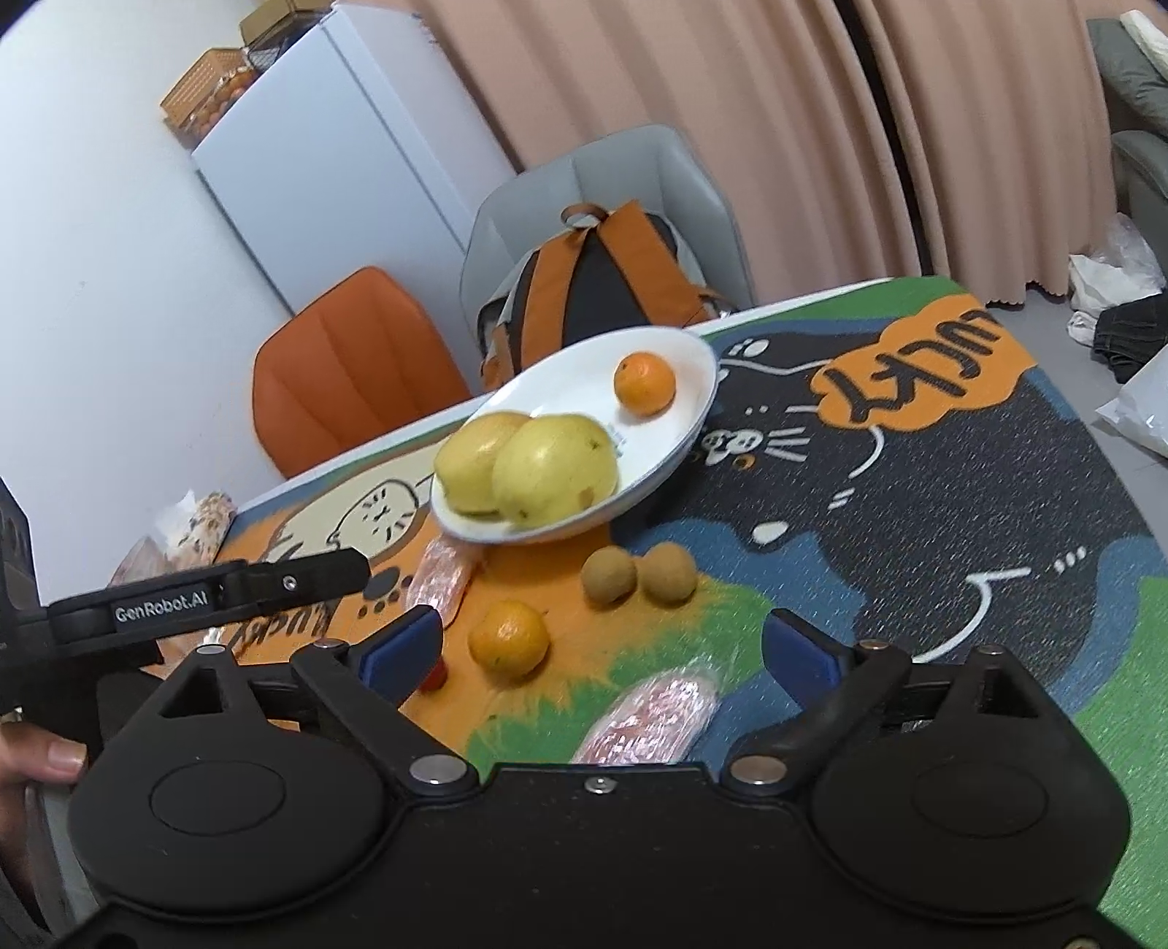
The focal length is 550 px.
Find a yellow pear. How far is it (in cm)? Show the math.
Pixel: (464, 463)
Edge pixels: (456, 511), (491, 413)
Size in the image = sqrt((491 - 456)^2 + (511 - 413)^2) = 104 px
Physical size ≈ 6.6 cm
Depth = focal length * physical size / size in the image = 550 * 6.6 / 104 = 34.9 cm
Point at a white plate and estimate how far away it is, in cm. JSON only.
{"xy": [574, 380], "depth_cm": 42.3}
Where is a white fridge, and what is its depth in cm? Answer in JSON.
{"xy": [358, 156], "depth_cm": 90.4}
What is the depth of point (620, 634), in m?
0.26
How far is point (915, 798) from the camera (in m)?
0.04
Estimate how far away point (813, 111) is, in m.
1.09
